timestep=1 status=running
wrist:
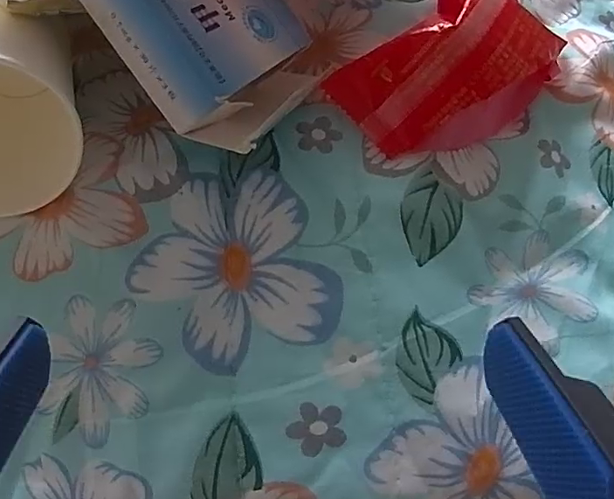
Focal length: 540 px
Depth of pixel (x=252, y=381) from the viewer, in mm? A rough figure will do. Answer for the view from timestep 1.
Somewhere near 174 mm.
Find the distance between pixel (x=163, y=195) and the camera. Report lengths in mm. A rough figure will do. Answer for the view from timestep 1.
Looks like 199 mm.
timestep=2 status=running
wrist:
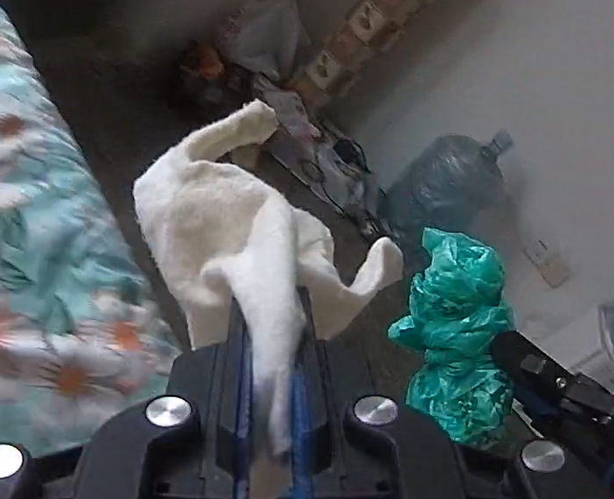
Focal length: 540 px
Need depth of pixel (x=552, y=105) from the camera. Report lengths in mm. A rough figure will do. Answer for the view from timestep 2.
Pixel (x=552, y=105) sits about 1512 mm away.
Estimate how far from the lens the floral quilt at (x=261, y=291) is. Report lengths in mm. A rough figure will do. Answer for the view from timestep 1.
I'd say 186 mm.
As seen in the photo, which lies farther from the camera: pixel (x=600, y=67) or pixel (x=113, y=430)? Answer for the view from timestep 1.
The farther one is pixel (x=600, y=67).
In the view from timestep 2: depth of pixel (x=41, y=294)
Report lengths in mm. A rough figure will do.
300 mm from the camera.
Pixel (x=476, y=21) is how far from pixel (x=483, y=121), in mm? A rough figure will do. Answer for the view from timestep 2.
317 mm
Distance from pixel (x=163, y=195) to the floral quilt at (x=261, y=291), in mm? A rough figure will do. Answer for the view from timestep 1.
Close to 53 mm.
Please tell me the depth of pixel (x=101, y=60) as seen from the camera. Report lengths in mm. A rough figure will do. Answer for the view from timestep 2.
It's 1268 mm away.
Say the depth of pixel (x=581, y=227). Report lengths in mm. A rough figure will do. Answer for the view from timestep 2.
Close to 1603 mm.
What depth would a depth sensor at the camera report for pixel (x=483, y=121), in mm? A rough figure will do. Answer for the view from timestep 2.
The camera is 1618 mm from pixel (x=483, y=121).
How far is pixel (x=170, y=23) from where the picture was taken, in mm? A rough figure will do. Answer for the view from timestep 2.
It's 1328 mm away.
